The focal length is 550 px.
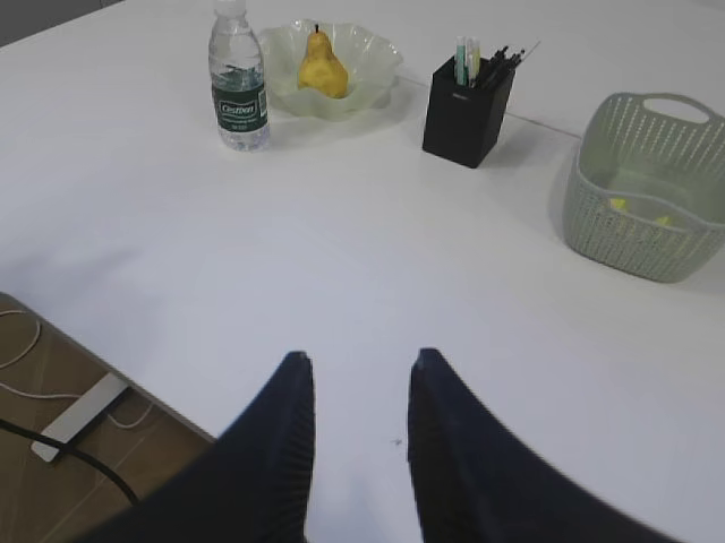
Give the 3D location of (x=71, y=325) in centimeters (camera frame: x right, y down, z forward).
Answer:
(-25.3, 6.6, 48.5)

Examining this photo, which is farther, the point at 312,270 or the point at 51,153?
the point at 51,153

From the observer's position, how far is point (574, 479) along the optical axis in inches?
15.83

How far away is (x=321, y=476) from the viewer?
1.303 feet

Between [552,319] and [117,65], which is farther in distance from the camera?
[117,65]

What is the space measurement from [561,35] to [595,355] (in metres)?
0.656

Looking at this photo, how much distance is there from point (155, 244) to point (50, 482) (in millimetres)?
926

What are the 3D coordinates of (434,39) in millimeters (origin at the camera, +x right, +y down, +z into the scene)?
(114, -345, 915)

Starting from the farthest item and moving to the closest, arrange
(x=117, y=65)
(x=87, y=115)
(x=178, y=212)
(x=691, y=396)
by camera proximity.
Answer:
(x=117, y=65) > (x=87, y=115) > (x=178, y=212) > (x=691, y=396)

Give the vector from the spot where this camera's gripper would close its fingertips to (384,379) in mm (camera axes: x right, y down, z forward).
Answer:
(17, 81, 334)

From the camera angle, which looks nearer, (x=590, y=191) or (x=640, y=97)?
(x=590, y=191)

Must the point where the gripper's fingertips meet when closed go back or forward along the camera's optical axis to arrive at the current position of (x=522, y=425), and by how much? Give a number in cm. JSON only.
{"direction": "forward", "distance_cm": 30.8}

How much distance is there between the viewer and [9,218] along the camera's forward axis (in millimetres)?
578

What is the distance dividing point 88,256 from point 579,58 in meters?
0.758

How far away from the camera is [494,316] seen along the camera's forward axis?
50.6 cm

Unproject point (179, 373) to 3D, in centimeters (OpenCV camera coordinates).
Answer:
(-15.0, 10.1, 45.2)

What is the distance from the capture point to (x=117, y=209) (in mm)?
592

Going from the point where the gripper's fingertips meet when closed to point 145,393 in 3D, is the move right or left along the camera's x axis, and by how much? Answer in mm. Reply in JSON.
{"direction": "left", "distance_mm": 173}

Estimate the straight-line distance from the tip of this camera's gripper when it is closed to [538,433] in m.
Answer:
0.351

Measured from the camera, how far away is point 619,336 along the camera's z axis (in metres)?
0.493

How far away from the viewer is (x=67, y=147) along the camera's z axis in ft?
2.192

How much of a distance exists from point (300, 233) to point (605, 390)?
0.317m

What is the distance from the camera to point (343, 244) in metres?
0.565

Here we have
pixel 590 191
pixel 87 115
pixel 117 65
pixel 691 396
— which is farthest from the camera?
pixel 117 65

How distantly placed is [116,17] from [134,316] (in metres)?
0.651

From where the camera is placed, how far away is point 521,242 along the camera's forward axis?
1.892ft

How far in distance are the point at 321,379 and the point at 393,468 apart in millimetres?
92
